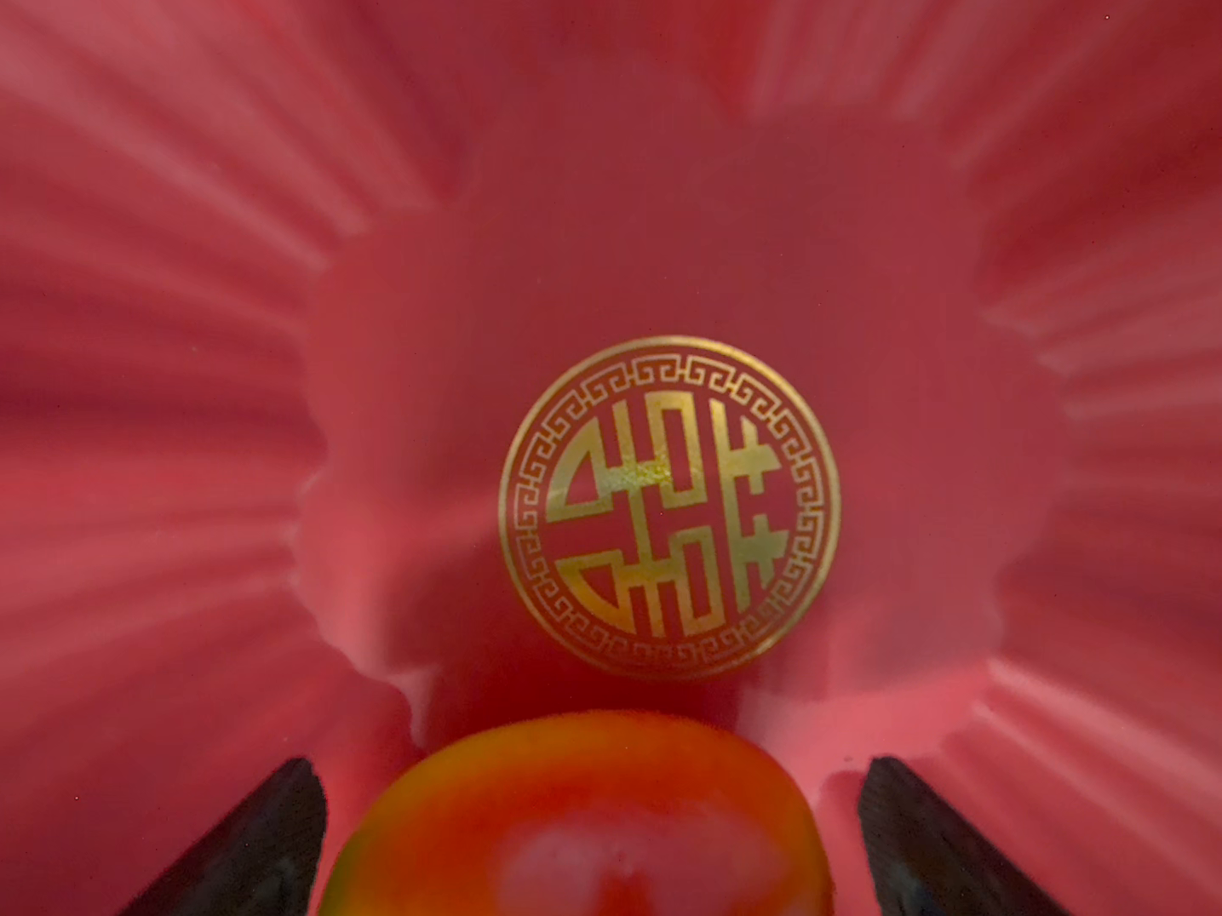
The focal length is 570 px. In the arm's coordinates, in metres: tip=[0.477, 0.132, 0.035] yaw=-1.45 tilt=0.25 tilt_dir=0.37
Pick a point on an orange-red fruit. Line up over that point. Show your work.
Orange-red fruit: pixel (588, 850)
Where the gripper would land: (594, 788)
Offset right in the image ≈ 0.000 m
Offset up in the image ≈ 0.009 m (measured in the arm's xy plane; from this camera angle, the point appears below the landing spot)
Image right, in the arm's axes = (cos(yaw), sin(yaw)) = (cos(-1.45), sin(-1.45)) = (0.121, -0.993)
Image up, in the arm's axes = (-sin(yaw), cos(yaw)) = (0.993, 0.121)
Move = offset right × image right + offset up × image up = 0.000 × (0.121, -0.993) + 0.009 × (0.993, 0.121) = (0.009, 0.001) m
Target = tip + move = (0.477, 0.132) + (0.009, 0.001) = (0.486, 0.133) m
Length of the move = √(0.009² + 0.001²) = 0.009 m
Lined up to begin with (within 0.02 m)? 0.009 < 0.02, so yes
